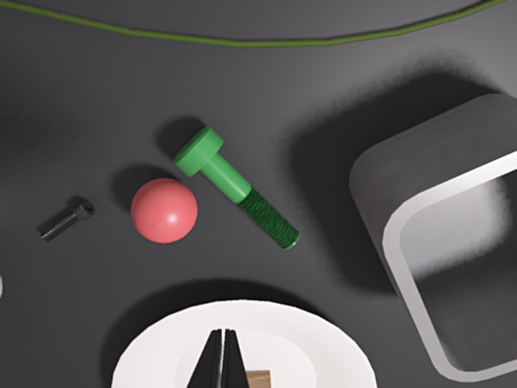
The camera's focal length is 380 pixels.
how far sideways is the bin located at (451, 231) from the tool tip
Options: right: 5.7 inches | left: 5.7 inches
right: 5.7 inches

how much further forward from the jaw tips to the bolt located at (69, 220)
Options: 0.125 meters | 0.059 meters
0.125 meters

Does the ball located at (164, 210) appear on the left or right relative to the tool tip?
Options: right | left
left

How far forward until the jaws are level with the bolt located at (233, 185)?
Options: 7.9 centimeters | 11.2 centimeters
11.2 centimeters

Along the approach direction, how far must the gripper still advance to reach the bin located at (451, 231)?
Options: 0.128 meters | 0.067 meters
0.128 meters

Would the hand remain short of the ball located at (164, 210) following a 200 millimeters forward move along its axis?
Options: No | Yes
No

